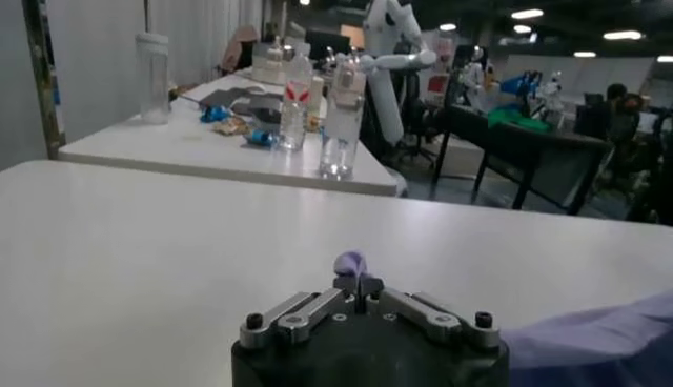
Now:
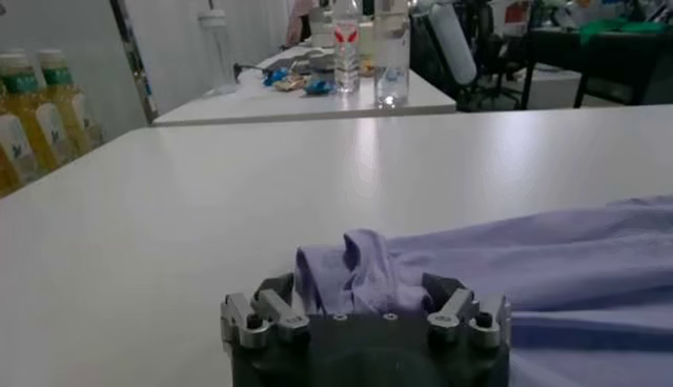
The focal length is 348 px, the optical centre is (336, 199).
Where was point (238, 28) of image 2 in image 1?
[173, 41]
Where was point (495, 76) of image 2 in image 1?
[416, 136]
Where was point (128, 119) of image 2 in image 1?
[23, 133]
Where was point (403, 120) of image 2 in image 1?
[349, 198]
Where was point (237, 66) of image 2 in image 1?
[172, 95]
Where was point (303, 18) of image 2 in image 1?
[243, 44]
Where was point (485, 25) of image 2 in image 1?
[412, 90]
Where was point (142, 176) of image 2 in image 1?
[38, 239]
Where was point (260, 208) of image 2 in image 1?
[196, 311]
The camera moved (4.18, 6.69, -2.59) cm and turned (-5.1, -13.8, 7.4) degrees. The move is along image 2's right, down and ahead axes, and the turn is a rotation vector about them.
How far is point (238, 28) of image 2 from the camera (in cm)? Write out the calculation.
Match in image 1: (173, 41)
Lens distortion: small
Without the rotation = (173, 41) rotated by (5.1, 13.8, -7.4) degrees = (242, 34)
Disparity in y = 34 - 28 = 6 px, too small to triangulate
Depth by eye ≈ 326.9 cm
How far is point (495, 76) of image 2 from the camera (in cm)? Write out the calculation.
Match in image 1: (416, 136)
Lens distortion: small
Without the rotation = (416, 136) rotated by (5.1, 13.8, -7.4) degrees = (502, 79)
Disparity in x = 502 - 495 = 7 px, too small to triangulate
Depth by eye ≈ 374.7 cm
